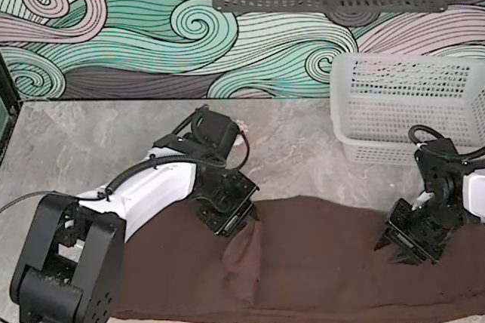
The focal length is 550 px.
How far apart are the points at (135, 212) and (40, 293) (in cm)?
12.5
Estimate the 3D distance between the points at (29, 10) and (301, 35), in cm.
55.9
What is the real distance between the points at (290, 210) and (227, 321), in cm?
24.9
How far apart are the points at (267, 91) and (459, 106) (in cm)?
43.5
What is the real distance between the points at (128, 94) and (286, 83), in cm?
36.4
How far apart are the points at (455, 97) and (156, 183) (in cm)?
83.4
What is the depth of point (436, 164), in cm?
82.5
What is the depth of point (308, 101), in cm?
126.1
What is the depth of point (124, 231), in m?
0.55
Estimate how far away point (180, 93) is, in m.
1.27
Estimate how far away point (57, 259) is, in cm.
56.1
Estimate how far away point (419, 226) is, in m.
0.85
